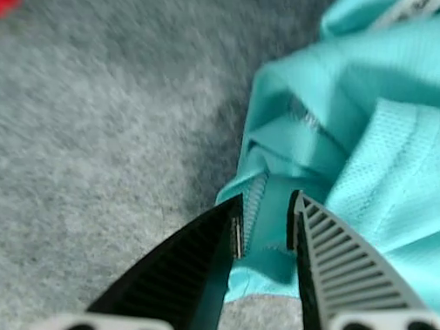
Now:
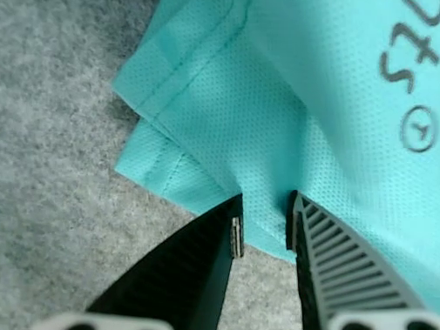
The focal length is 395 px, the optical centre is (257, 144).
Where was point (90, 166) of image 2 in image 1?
[145, 208]
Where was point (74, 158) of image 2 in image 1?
[131, 203]
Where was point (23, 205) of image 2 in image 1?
[90, 251]
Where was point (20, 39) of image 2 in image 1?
[76, 108]
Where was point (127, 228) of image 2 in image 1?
hidden
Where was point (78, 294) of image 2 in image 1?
hidden
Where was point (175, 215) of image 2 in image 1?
hidden
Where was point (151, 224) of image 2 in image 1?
hidden
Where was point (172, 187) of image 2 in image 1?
hidden
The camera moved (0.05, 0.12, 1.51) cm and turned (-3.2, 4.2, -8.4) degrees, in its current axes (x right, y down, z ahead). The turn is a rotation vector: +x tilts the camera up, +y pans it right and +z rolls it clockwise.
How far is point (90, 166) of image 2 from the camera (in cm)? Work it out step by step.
In image 1: (145, 208)
Lens distortion: small
With the camera's turn undone = (145, 208) rotated by (3.2, -4.2, 8.4) degrees = (107, 167)
Shift in x = 107 - 90 = 17 px
Pixels from centre = 107 - 257 = -150 px
Depth = (focal length * move right - pixels from centre * move ahead) / shift = (395 * 0.05 - (-150) * 1.51) / 17 = (19.75 - (-226.5)) / 17 = 246.25 / 17 = 14.5 cm
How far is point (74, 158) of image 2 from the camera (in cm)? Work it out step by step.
In image 1: (131, 203)
Lens distortion: small
With the camera's turn undone = (131, 203) rotated by (3.2, -4.2, 8.4) degrees = (93, 160)
Shift in x = 93 - 74 = 19 px
Pixels from centre = 93 - 257 = -164 px
Depth = (focal length * move right - pixels from centre * move ahead) / shift = (395 * 0.05 - (-164) * 1.51) / 19 = (19.75 - (-247.64)) / 19 = 267.39 / 19 = 14.1 cm
